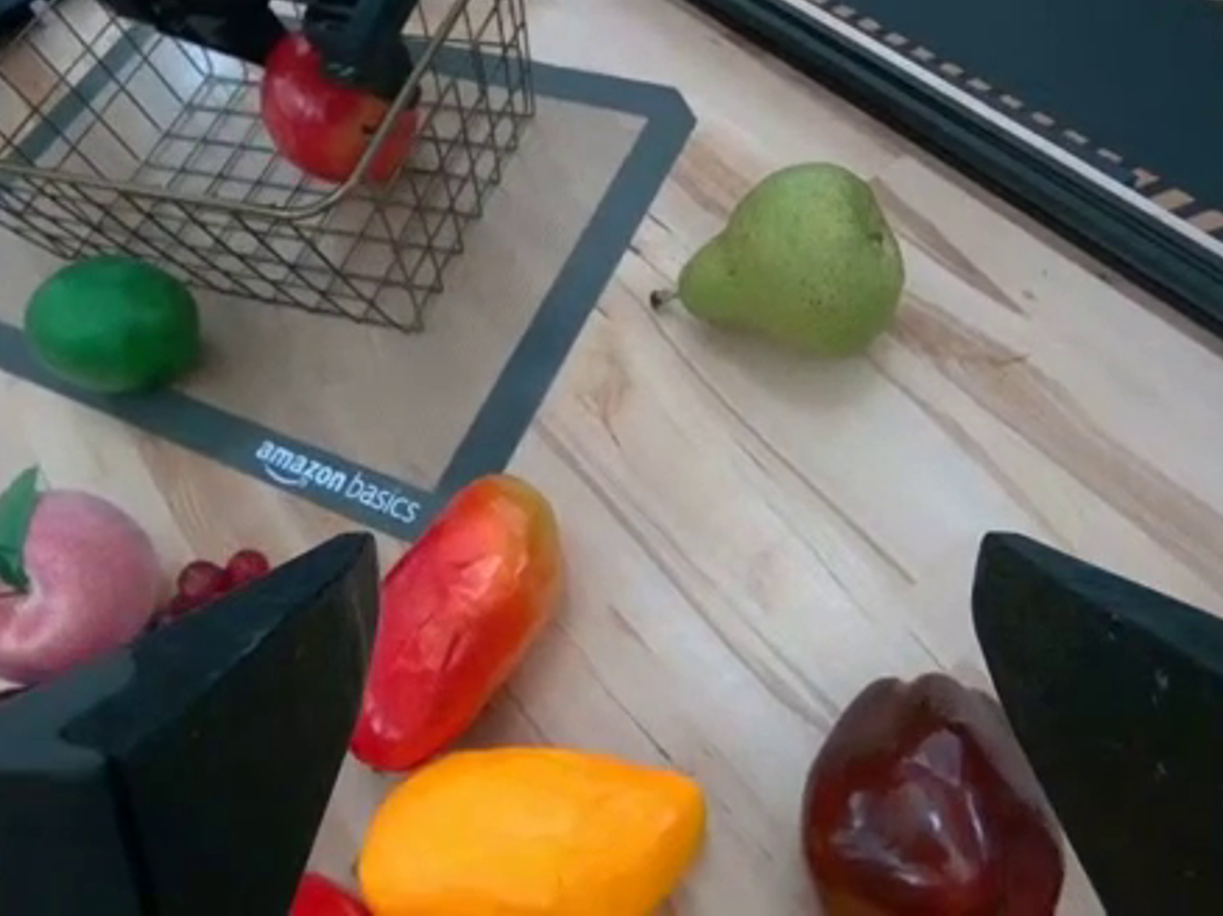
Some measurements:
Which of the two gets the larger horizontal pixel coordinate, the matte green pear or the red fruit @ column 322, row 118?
the matte green pear

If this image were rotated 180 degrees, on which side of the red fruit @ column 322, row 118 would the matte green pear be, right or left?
left

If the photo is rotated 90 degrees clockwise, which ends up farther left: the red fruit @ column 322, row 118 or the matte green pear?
the matte green pear

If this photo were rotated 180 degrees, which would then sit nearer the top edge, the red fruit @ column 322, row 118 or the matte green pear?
the matte green pear

